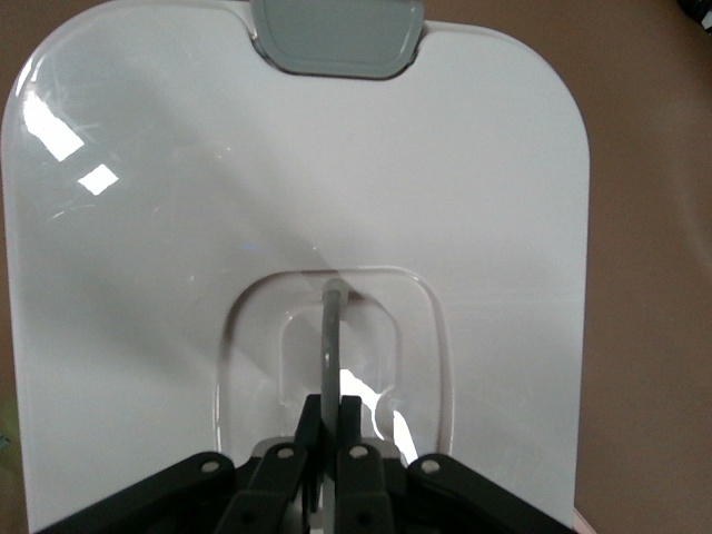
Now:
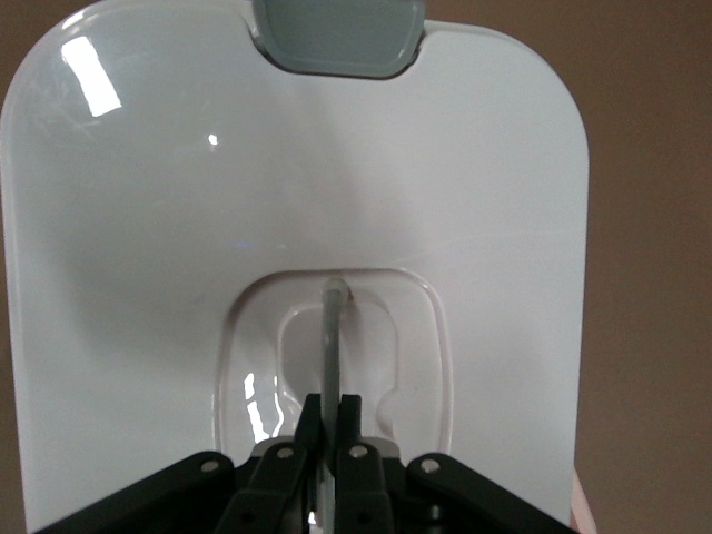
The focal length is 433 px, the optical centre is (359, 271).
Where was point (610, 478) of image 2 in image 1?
[634, 506]
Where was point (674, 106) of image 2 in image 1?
[594, 239]
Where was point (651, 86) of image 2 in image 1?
hidden
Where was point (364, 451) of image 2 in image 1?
on the gripper
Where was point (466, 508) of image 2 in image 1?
on the gripper
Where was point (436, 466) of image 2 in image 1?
on the gripper
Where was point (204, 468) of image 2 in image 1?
on the gripper
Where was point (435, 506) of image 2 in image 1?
on the gripper
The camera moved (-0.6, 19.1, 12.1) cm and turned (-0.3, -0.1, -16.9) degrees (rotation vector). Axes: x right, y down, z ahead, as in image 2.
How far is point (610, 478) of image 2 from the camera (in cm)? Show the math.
In image 1: (634, 506)
Lens distortion: small
Without the rotation = (634, 506) rotated by (0.3, 0.1, 16.9) degrees = (554, 573)
Parallax in y = 573 - 478 = 95 px
Pixels from centre = 573 - 271 = 302 px
Depth = (focal length · move down - pixels from centre · move ahead) / parallax = (433 · 19.1 - 302 · 12.1) / 95 = (8270.3 - 3654.2) / 95 = 4616.1 / 95 = 48.6 cm
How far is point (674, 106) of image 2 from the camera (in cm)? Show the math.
In image 1: (594, 239)
Lens distortion: small
Without the rotation = (594, 239) rotated by (0.3, 0.1, 16.9) degrees = (594, 307)
Parallax in y = 307 - 106 = 201 px
Pixels from centre = 307 - 271 = 36 px
Depth = (focal length · move down - pixels from centre · move ahead) / parallax = (433 · 19.1 - 36 · 12.1) / 201 = (8270.3 - 435.6) / 201 = 7834.7 / 201 = 39.0 cm
